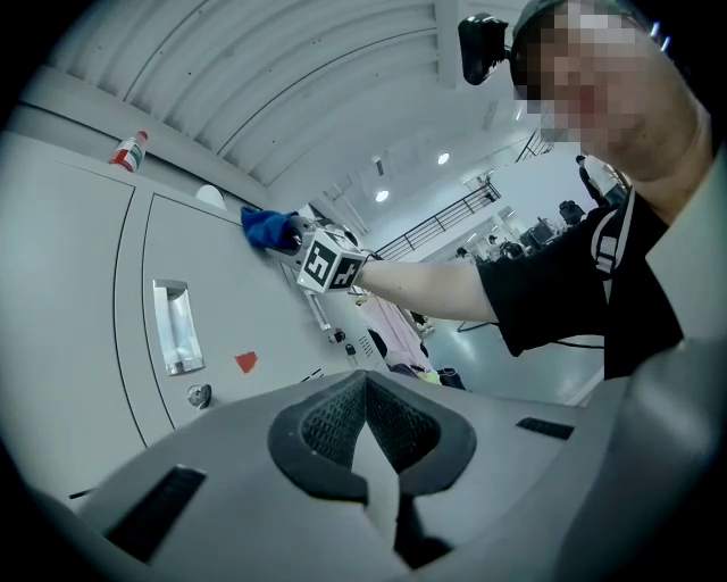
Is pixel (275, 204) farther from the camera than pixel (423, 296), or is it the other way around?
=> pixel (275, 204)
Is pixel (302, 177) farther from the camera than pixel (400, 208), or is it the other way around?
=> pixel (400, 208)
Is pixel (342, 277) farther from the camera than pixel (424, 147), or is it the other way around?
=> pixel (424, 147)
